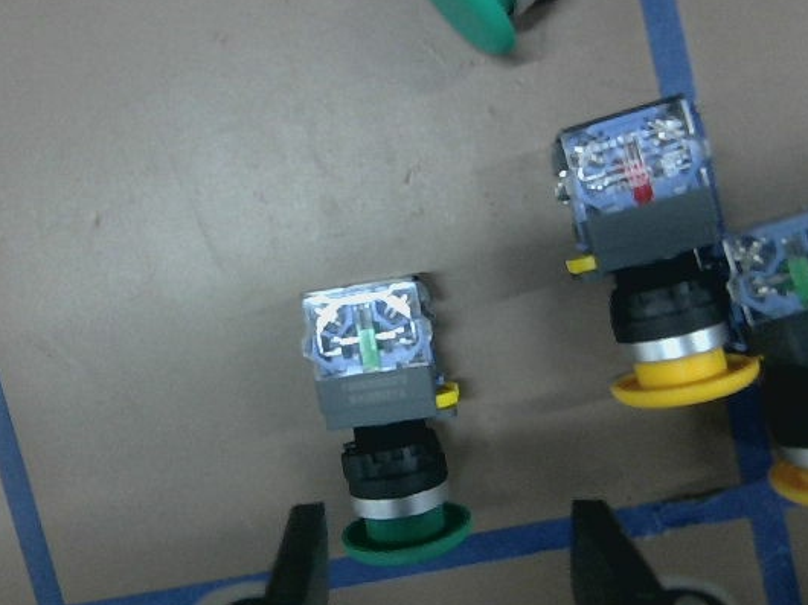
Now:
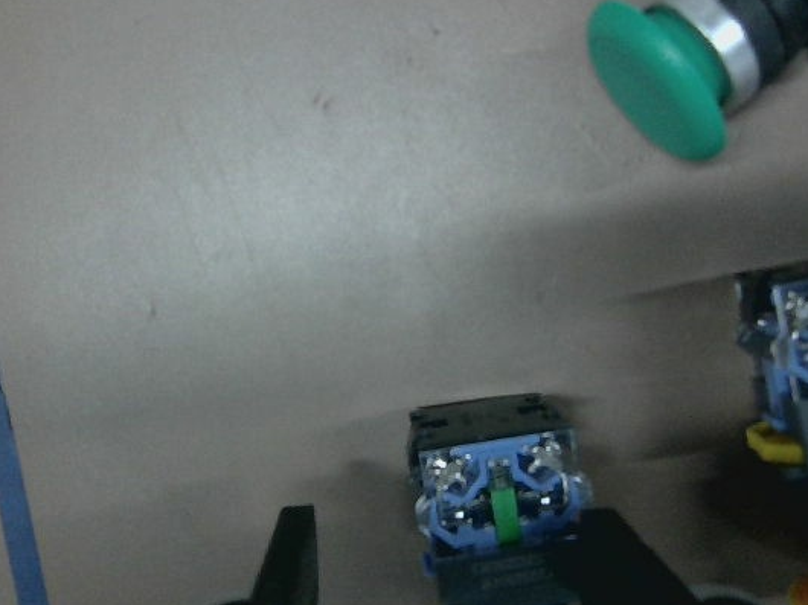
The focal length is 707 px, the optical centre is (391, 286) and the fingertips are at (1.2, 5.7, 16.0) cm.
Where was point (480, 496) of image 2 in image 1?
[349, 333]
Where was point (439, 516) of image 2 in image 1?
[318, 347]
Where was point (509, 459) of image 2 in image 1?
[369, 304]
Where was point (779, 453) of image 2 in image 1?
[582, 264]
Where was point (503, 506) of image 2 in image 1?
[366, 341]
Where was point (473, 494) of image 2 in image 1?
[343, 331]
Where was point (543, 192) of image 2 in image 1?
[401, 95]
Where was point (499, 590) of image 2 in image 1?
[363, 406]
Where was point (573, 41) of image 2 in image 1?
out of view
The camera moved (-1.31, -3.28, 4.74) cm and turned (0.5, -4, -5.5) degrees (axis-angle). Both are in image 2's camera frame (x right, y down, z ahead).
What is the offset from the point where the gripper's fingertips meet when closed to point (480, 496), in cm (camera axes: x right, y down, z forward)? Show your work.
Same point in image 1: (349, 333)
Lens distortion: small
With the camera's turn undone = (349, 333) rotated by (-0.5, 4, 5.5) degrees = (394, 337)
Parallax in y = 337 - 496 = -159 px
Pixels from centre = 337 - 286 = 51 px
Depth = (focal length * move down - pixels from centre * move ahead) / parallax = (707 * (-3.28) - 51 * 4.74) / (-159) = (-2318.96 - 241.74) / (-159) = -2560.7 / (-159) = 16.1 cm
Right of the camera = (x - centre x) * depth / focal length = (480 - 391) * 16.1 / 707 = 2.0 cm
Down from the camera = (y - centre y) * depth / focal length = (496 - 286) * 16.1 / 707 = 4.8 cm
Offset = (right, down, depth) - fingertips = (2.0, 4.8, 16.1) - (1.2, 5.7, 16.0) = (0.8, -0.9, 0.1) cm
Between the fingers? yes
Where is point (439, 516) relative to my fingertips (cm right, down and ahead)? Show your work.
Same point in image 1: (318, 347)
Lens distortion: small
With the camera's turn undone = (318, 347) rotated by (-0.5, 4, 5.5) degrees = (362, 348)
Parallax in y = 348 - 516 = -168 px
Pixels from centre = 348 - 286 = 62 px
Depth = (focal length * move down - pixels from centre * move ahead) / parallax = (707 * (-3.28) - 62 * 4.74) / (-168) = (-2318.96 - 293.88) / (-168) = -2612.84 / (-168) = 15.6 cm
Right of the camera = (x - centre x) * depth / focal length = (439 - 391) * 15.6 / 707 = 1.1 cm
Down from the camera = (y - centre y) * depth / focal length = (516 - 286) * 15.6 / 707 = 5.1 cm
Offset = (right, down, depth) - fingertips = (1.1, 5.1, 15.6) - (1.2, 5.7, 16.0) = (-0.1, -0.6, -0.4) cm
Between the fingers? yes
